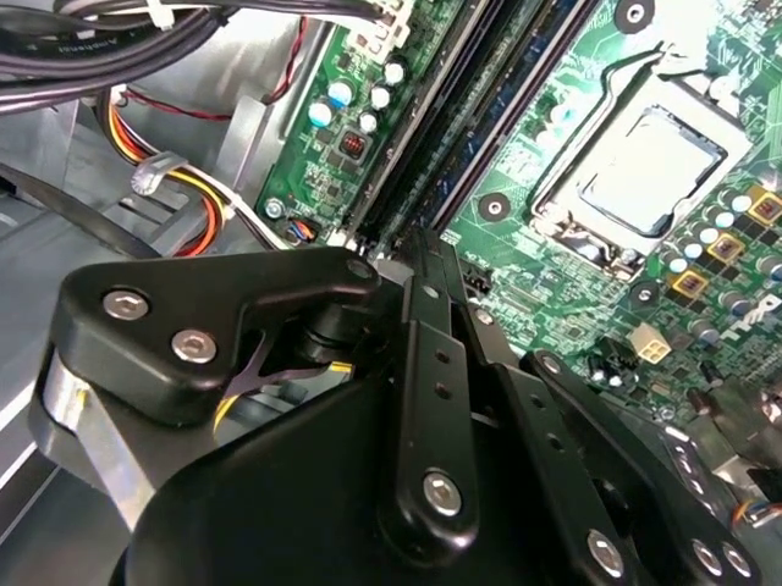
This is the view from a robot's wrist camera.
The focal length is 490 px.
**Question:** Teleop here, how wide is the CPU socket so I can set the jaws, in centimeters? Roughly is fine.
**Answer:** 5

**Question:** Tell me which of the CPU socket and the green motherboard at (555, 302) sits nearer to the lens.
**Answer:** CPU socket

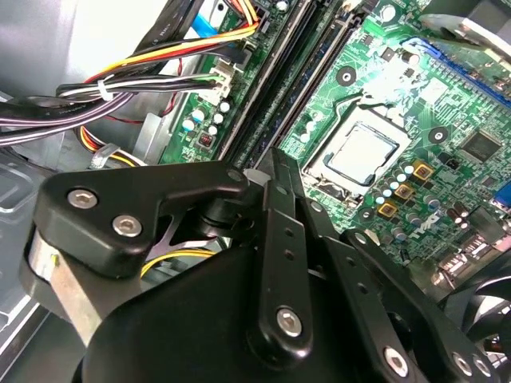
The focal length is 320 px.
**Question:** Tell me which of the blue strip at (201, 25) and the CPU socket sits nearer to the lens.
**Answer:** blue strip

